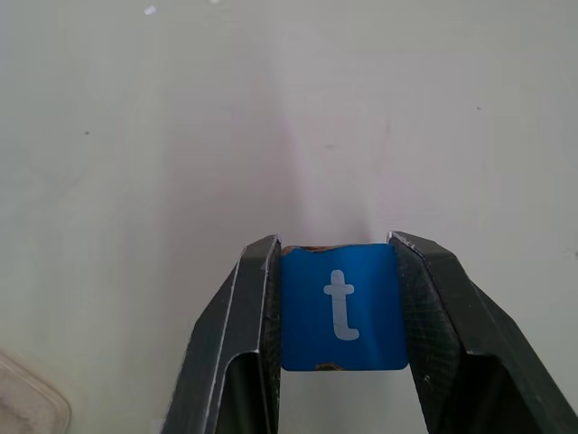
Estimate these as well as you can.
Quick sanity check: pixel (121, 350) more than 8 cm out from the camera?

yes

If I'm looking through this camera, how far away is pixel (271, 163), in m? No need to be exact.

0.14 m

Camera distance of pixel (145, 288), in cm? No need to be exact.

13 cm

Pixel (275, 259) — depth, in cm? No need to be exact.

9 cm

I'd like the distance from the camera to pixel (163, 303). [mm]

122 mm

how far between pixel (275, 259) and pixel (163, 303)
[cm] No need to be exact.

6 cm

